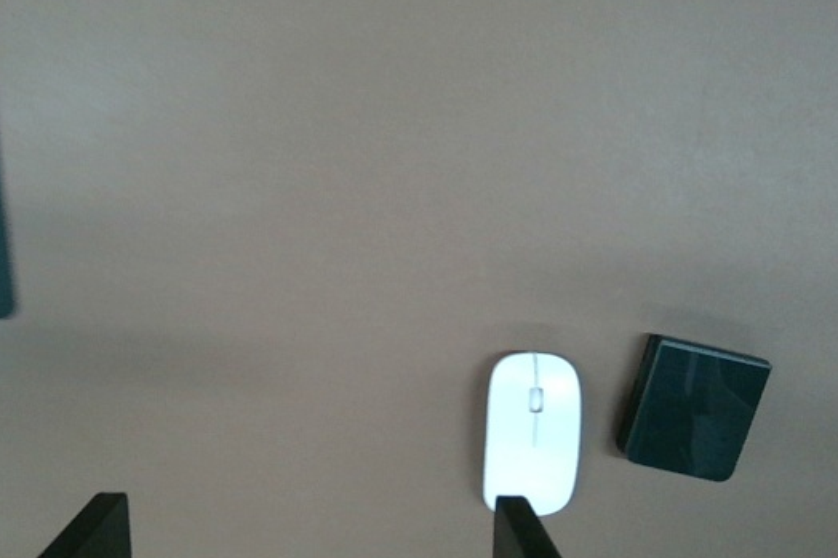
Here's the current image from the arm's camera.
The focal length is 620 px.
Q1. Report the depth value at the white oval mouse. Use cm. No need to be exact.
A1. 38 cm

Q2. How far away does the black phone sit from the point where this was shot, in cm? No need to be exact.
A2. 39 cm

Q3. Which direction, left or right, aligns the end effector with the white oval mouse?
A3. right

Q4. How far does the black phone sit to either side of the jaws, in cm? No need to be exact.
A4. right 23 cm

